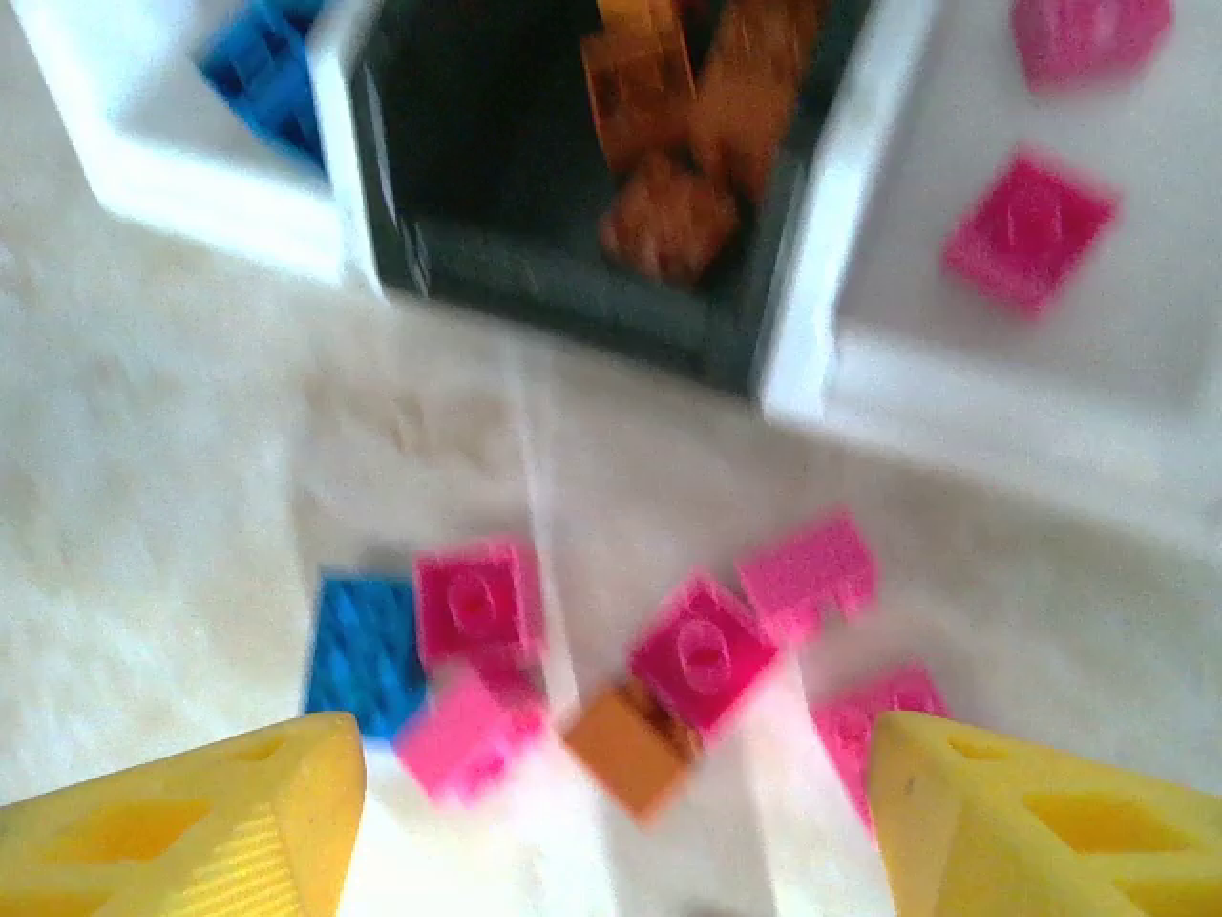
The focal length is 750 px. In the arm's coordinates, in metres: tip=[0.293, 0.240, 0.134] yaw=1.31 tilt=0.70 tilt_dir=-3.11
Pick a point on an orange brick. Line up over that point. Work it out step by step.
Orange brick: pixel (631, 747)
Spot straight below the gripper: (710, 688)
Error right in the image: about -0.019 m
Error up in the image: about -0.013 m
Image right, in the arm's axes = (cos(yaw), sin(yaw)) = (cos(1.31), sin(1.31)) = (0.258, 0.966)
Image up, in the arm's axes = (-sin(yaw), cos(yaw)) = (-0.966, 0.258)
Move = error right * image right + error up * image up = -0.019 * (0.258, 0.966) + (-0.013) * (-0.966, 0.258) = (0.008, -0.022) m
New position = tip + move = (0.293, 0.240) + (0.008, -0.022) = (0.301, 0.218) m
Length of the move = sqrt(0.008^2 + (-0.022)^2) = 0.023 m
Lined up to begin with (within 0.02 m)? 0.023 >= 0.02, so no
